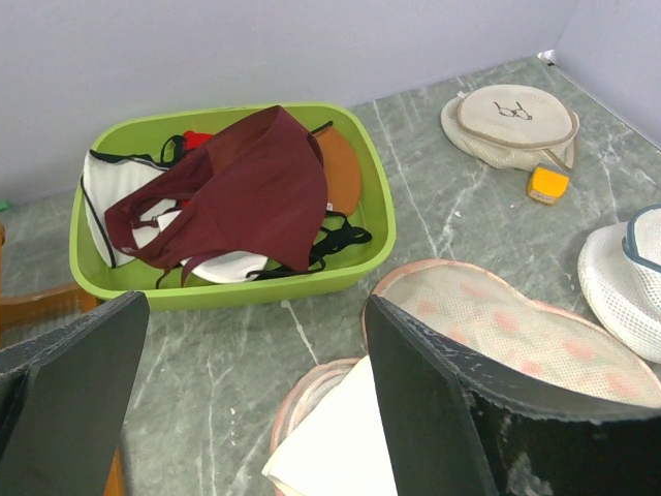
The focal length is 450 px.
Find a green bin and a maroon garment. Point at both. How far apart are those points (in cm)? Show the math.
Green bin: at (136, 136), depth ~ 59.7 cm
Maroon garment: at (248, 178), depth ~ 49.8 cm
Gap in the image plane ~ 17.1 cm
Depth gap = 59.7 - 49.8 = 9.9 cm
Straight-line distance = sqrt(gap in the image plane**2 + depth gap**2) = sqrt(17.1**2 + 9.9**2) = 19.8 cm
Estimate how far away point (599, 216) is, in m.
0.580
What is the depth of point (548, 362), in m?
0.471
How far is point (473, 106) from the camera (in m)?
0.657
